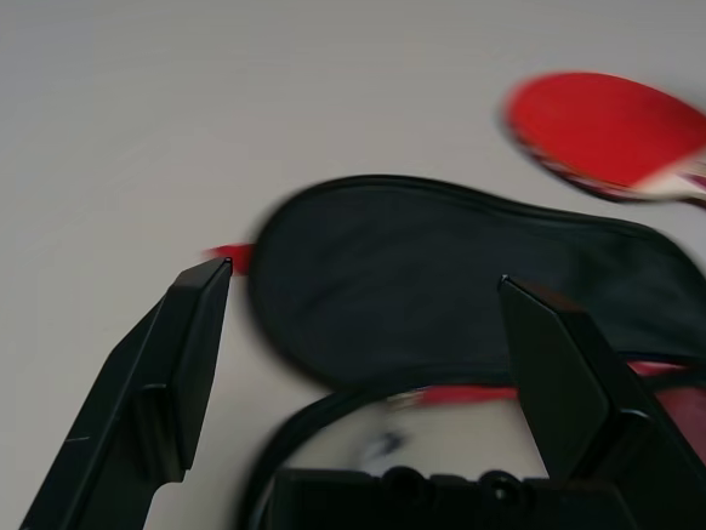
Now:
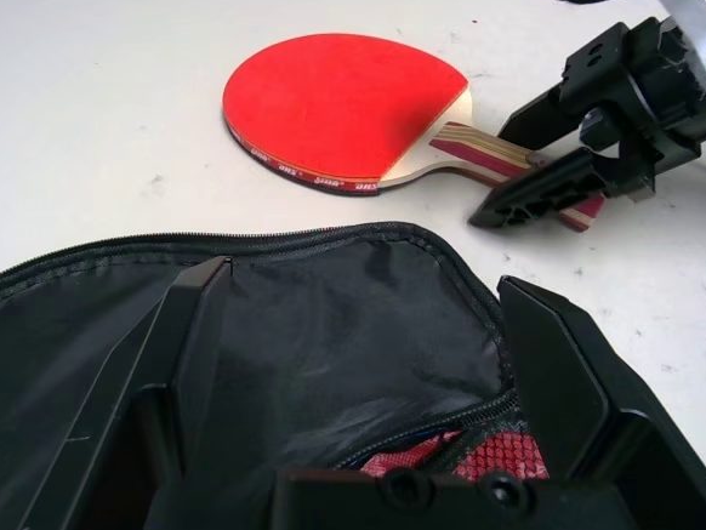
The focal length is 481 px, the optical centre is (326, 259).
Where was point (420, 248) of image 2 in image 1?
[660, 249]
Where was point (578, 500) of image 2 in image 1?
on the gripper
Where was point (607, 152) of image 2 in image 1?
out of view
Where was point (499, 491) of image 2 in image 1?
on the gripper
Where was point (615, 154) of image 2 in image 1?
out of view
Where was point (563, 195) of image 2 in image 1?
out of view
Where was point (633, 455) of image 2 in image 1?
on the gripper
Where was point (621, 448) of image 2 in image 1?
on the gripper
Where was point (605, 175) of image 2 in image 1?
out of view
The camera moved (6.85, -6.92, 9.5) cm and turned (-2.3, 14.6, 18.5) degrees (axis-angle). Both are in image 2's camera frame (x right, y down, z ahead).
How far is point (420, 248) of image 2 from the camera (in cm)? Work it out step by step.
Same point in image 1: (660, 249)
Lens distortion: small
Corrected for the turn = (660, 249) rotated by (2.3, -14.6, -18.5) degrees = (486, 157)
Disparity in y = 157 - 248 = -91 px
Pixels from centre = 157 - 259 = -102 px
Depth = (focal length * move down - pixels from centre * move ahead) / disparity = (481 * (-6.92) - (-102) * 9.5) / (-91) = (-3328.52 - (-969)) / (-91) = -2359.52 / (-91) = 25.9 cm
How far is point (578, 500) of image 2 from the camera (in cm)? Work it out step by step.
Same point in image 1: it moves with the camera, so can't triangulate
Depth by eye: about 5.9 cm
